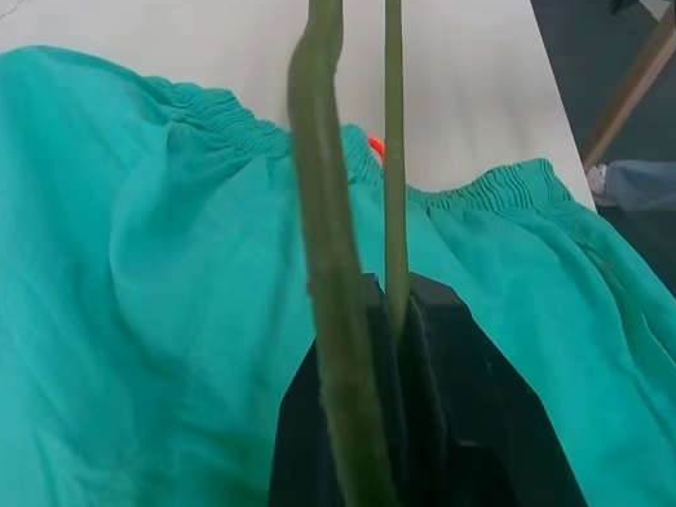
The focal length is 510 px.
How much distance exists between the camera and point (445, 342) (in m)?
0.071

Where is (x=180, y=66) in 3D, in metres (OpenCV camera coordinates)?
(-0.094, -0.111, 0.302)

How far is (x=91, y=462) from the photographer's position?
5.47 inches

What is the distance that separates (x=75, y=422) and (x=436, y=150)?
9.14 inches

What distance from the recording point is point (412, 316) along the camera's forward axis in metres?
0.078

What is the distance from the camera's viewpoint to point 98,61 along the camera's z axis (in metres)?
0.241

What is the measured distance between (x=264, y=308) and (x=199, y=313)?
0.070 ft

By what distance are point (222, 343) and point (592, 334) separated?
0.499ft

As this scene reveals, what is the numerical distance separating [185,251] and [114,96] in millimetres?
82

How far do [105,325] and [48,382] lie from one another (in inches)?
1.09

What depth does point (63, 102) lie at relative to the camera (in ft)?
0.710

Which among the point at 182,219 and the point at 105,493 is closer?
the point at 105,493

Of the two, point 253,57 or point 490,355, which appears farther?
point 253,57

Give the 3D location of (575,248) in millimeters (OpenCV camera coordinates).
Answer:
(109, -2, 231)

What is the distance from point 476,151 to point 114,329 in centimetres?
22.6

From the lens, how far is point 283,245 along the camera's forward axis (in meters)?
0.188

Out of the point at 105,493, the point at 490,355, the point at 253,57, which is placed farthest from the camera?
the point at 253,57

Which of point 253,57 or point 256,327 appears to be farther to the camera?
point 253,57

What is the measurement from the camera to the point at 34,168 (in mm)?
199

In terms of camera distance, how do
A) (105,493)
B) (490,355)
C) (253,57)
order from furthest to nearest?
(253,57)
(105,493)
(490,355)

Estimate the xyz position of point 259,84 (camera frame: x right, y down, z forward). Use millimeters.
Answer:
(-47, -101, 304)

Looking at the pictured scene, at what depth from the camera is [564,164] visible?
0.317 meters

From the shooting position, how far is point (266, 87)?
1.000 ft
